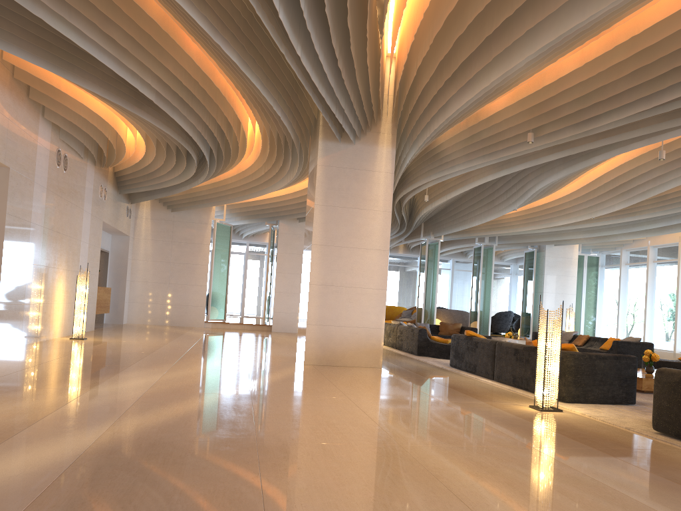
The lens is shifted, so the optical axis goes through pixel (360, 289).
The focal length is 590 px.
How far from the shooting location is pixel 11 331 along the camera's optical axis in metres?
8.86

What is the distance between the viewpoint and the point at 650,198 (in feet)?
44.0

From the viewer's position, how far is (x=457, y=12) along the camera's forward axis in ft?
19.9

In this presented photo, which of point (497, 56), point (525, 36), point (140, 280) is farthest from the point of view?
point (140, 280)

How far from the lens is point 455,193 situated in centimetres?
1286

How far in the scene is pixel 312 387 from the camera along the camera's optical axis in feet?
22.0

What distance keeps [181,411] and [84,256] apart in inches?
362

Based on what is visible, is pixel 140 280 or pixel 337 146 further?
pixel 140 280

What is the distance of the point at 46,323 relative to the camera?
1043 cm

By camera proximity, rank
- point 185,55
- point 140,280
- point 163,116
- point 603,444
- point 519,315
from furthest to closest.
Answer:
point 519,315, point 140,280, point 163,116, point 185,55, point 603,444

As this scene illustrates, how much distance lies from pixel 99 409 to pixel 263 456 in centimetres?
184

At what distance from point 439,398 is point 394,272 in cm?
2096

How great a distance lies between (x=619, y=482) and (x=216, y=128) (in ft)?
28.0

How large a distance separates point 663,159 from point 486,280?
465 inches

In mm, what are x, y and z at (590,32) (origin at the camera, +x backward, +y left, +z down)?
(-5962, -2318, -2593)

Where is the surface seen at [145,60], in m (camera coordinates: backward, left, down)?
(-7.04, 2.57, -2.73)

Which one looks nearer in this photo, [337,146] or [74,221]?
[337,146]

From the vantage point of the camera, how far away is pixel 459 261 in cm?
2795

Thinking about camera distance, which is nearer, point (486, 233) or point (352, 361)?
point (352, 361)

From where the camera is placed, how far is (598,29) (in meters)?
5.85

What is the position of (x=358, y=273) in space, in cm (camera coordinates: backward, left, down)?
(-934, 3, -25)

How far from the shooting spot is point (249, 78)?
6825 mm

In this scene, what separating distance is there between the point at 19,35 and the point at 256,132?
21.2ft
